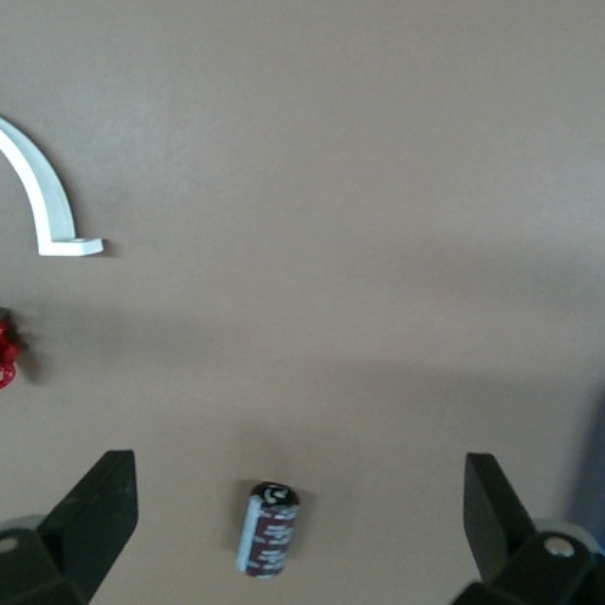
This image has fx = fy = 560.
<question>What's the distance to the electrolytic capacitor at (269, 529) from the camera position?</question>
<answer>Approximately 32.2 cm.</answer>
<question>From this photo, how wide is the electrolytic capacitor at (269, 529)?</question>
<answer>3.0 cm, roughly.</answer>
